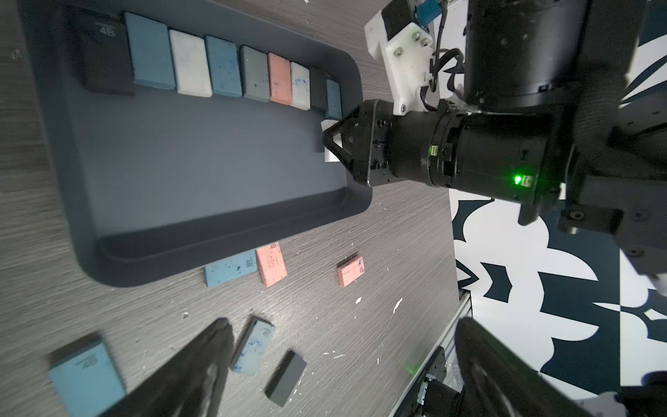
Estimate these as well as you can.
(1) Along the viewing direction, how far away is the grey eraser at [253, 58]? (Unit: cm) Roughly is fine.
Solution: About 23 cm from the camera.
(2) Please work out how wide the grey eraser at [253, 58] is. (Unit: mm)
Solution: About 26 mm.
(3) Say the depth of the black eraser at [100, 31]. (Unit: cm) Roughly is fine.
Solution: That's 16 cm.
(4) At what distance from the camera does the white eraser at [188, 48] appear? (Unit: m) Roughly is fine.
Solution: About 0.19 m.
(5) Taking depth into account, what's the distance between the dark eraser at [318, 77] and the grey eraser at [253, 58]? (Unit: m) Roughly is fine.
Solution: I'd say 0.08 m.
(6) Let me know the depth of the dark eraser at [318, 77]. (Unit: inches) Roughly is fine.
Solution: The dark eraser at [318, 77] sits about 11 in away.
